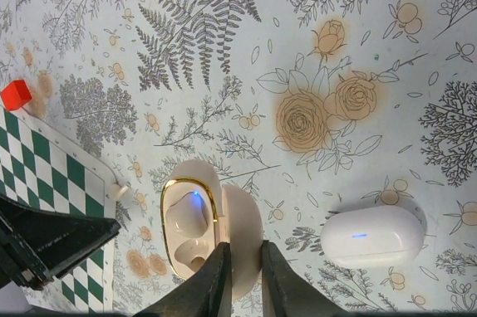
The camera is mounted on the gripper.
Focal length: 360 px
(1) wondering how long the charging case at [371, 236] is
(Unit: centimeters) Reply in plain English.
Solution: Roughly 6.6 centimetres at its longest.
(2) Could a parallel gripper set to 6 centimetres close around the charging case at [371, 236]? (Y/N)
Solution: Y
(3) open gripper how much for the earbud at [184, 216]? (Unit: centimeters) Reply in plain English.
Solution: Approximately 1.6 centimetres.
(4) Tell me how far into the scene the earbud at [184, 216] sits, measured from the camera. (Unit: centimeters) Reply in plain English.
Solution: I'd estimate 14.3 centimetres.
(5) Which sits further from the lens, the red block or the floral cloth? Reply in plain English.
Solution: The more distant is the red block.
